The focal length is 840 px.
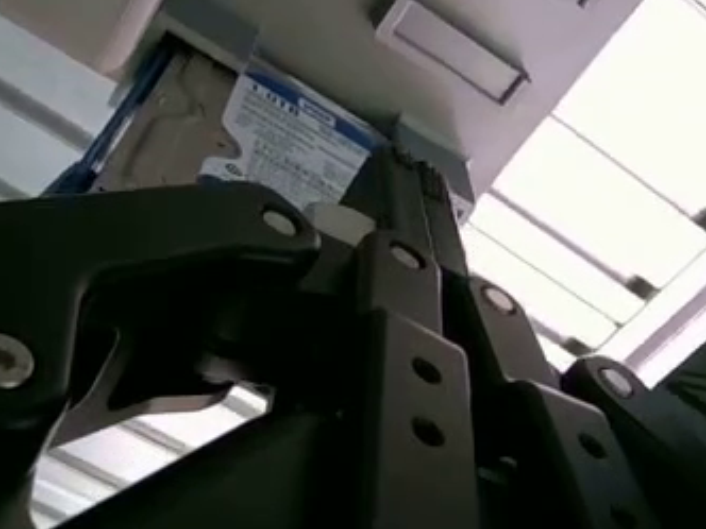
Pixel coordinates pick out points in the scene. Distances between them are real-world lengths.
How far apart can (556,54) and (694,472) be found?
22.3cm

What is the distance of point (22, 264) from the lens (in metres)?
0.086

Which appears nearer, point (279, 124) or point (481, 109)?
point (279, 124)

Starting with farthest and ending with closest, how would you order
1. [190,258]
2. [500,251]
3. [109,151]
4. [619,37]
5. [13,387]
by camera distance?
[500,251], [619,37], [109,151], [190,258], [13,387]

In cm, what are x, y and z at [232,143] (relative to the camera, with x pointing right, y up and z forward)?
(-3.4, 3.4, 23.5)

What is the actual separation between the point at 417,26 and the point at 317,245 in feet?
0.634

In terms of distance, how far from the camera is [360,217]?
0.462ft

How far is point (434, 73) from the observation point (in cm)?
30.0

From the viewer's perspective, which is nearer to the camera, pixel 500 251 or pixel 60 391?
pixel 60 391

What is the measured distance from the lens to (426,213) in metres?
0.150

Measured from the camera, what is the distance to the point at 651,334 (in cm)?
37.7

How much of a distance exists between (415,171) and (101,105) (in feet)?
0.647

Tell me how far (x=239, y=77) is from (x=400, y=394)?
202 millimetres

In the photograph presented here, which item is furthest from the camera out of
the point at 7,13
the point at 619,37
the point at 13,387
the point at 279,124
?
the point at 619,37

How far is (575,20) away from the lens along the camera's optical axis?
29.7 cm

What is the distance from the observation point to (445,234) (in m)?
0.145

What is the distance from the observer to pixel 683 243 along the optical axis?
0.354 meters

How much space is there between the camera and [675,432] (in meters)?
0.117

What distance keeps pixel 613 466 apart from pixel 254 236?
0.170ft

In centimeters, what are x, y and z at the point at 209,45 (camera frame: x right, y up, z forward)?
(-4.6, 7.0, 26.7)

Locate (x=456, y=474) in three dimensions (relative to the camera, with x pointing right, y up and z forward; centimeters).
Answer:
(1.0, -2.0, 8.2)

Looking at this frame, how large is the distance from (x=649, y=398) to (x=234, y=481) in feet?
0.230

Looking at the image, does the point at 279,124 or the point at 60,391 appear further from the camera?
the point at 279,124
